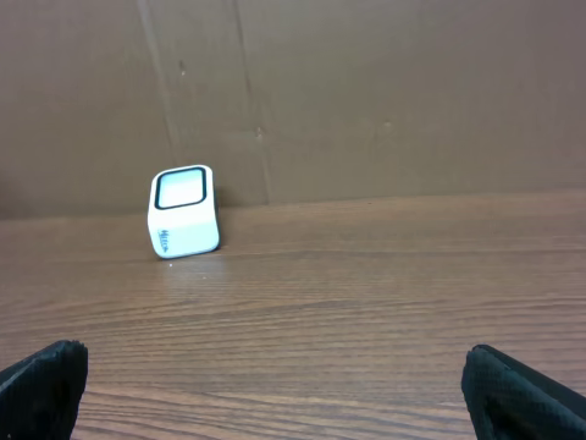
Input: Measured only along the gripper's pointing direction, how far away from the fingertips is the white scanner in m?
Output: 0.39
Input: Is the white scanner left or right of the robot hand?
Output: left
